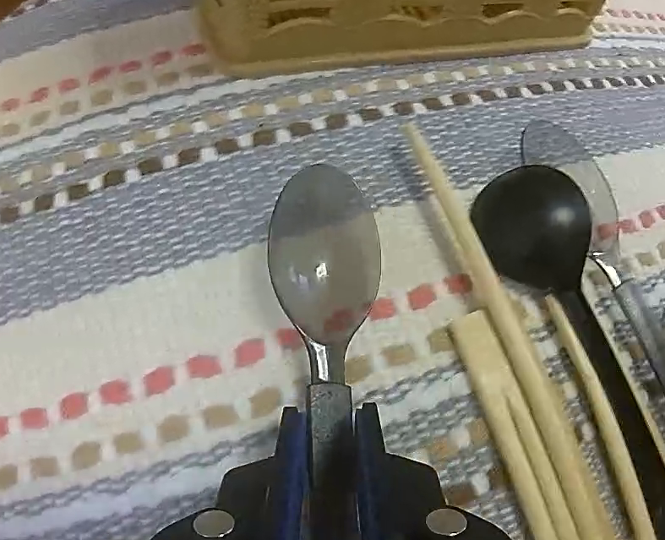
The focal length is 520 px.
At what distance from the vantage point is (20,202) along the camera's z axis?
15.1 cm

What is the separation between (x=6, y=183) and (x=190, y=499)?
12.3cm

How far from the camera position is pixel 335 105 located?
0.18 meters

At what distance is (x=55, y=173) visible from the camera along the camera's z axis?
6.20 inches

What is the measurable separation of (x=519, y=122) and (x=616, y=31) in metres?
0.12

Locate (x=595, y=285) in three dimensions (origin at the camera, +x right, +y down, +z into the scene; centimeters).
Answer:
(8.9, 0.4, 16.1)

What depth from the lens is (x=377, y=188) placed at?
167 mm

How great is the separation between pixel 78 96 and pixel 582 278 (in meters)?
0.19

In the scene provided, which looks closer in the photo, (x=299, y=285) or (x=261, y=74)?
(x=299, y=285)

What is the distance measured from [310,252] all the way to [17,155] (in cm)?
11.5

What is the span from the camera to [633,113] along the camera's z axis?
20.6 centimetres

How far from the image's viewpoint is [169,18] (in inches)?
7.79

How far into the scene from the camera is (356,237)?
14.5cm

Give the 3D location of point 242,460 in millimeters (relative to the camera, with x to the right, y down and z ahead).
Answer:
(-23, 48, 125)

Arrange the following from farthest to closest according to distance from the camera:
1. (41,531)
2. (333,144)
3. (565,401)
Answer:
(333,144) > (565,401) > (41,531)

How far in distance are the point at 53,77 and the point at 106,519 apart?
0.542 feet

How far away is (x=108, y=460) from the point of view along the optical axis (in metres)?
0.12

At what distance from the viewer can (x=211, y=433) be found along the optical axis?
0.13 meters

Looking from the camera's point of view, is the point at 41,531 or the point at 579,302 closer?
the point at 41,531

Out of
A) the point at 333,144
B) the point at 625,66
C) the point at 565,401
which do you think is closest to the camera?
the point at 565,401

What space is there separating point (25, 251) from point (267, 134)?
89mm

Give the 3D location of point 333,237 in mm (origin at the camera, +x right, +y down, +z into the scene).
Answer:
(0, -9, 144)

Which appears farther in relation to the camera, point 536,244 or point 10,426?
point 536,244
